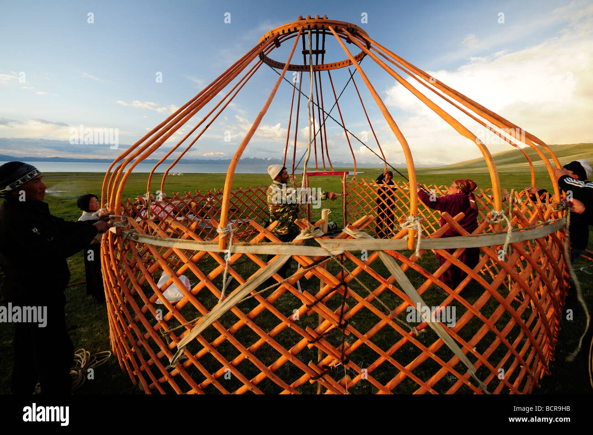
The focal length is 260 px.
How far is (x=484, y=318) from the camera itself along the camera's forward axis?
1.35m

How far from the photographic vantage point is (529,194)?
2.90m

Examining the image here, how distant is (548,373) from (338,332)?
4.86 feet

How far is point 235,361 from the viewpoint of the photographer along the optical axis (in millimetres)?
1439

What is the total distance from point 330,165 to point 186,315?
311cm

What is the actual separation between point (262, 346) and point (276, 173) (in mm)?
1709

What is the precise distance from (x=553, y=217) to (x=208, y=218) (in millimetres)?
6283

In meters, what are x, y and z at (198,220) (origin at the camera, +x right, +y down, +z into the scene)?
(-0.57, 0.02, 1.50)

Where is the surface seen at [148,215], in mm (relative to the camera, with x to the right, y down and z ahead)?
(-1358, -17, 2365)

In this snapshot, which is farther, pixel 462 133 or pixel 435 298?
pixel 435 298

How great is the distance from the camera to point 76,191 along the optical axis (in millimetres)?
17703

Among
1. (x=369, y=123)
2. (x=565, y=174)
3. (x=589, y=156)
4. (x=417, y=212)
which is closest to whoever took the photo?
(x=417, y=212)

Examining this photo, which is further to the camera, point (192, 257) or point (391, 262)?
point (192, 257)

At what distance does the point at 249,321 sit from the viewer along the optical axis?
4.42ft

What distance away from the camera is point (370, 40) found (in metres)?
2.02

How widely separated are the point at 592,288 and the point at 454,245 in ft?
10.5

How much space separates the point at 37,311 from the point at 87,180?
131ft

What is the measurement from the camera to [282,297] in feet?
9.50

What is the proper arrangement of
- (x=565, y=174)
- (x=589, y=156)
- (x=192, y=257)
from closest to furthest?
(x=192, y=257)
(x=565, y=174)
(x=589, y=156)

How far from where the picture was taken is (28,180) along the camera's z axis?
130cm

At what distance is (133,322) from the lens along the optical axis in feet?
5.68

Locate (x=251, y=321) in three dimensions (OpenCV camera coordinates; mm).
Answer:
(-238, 543, 1354)

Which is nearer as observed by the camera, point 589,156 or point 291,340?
point 291,340
